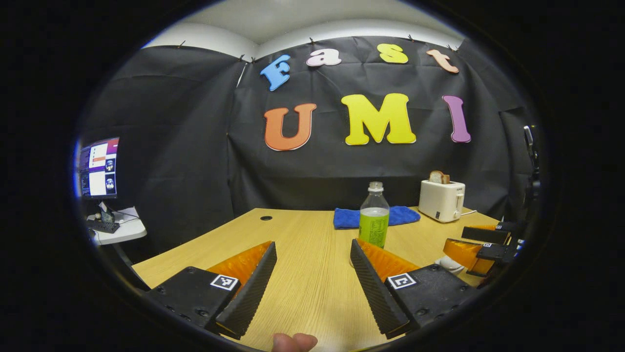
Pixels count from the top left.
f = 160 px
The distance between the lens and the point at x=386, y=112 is 23 inches.
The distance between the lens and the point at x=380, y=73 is 23 inches.
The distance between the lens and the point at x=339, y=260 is 11 inches.
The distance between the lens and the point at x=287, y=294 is 7 inches.
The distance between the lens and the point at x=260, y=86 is 32 inches.
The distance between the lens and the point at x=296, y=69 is 29 inches.
